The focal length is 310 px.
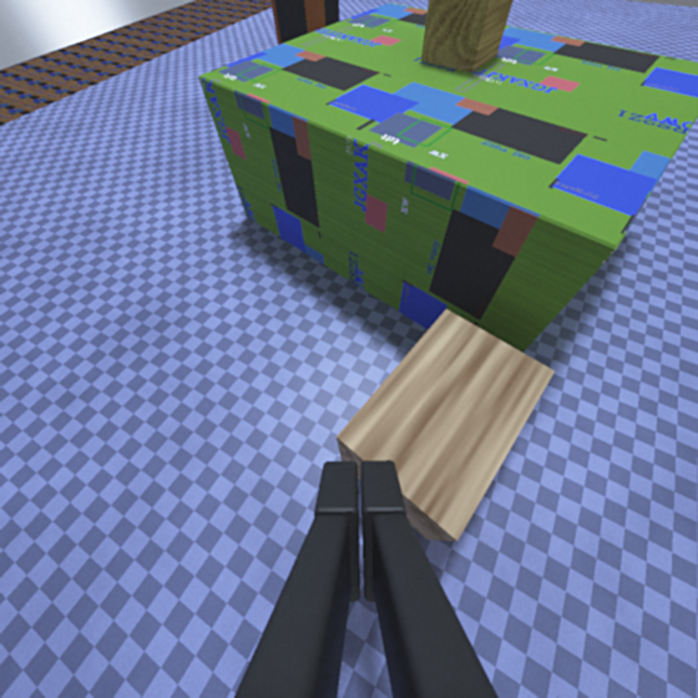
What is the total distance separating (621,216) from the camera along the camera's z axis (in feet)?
0.35

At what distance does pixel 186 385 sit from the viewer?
7.07 inches

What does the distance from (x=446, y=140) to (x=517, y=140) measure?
3.0 cm

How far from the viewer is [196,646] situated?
121 mm

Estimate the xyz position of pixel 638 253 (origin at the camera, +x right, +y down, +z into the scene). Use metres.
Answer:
(0.211, -0.070, 0.226)

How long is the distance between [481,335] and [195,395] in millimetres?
154

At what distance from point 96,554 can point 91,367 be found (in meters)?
0.10

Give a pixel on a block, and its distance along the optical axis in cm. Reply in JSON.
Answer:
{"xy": [446, 421], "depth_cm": 11.5}

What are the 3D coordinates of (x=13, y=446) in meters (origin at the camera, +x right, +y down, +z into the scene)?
(-0.177, 0.052, 0.164)

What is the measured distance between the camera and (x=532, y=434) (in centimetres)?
16.1

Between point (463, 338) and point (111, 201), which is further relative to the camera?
point (111, 201)

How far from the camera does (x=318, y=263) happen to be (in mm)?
229

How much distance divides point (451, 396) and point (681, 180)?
33.7 cm

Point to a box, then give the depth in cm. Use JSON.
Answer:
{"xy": [451, 161], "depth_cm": 12.6}

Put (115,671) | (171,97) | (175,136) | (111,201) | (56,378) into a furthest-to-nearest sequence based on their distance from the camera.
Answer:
(171,97)
(175,136)
(111,201)
(56,378)
(115,671)

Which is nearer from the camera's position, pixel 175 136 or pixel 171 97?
pixel 175 136

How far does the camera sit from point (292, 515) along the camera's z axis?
0.472 feet

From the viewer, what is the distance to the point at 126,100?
1.261ft

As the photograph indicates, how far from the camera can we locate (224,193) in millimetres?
277
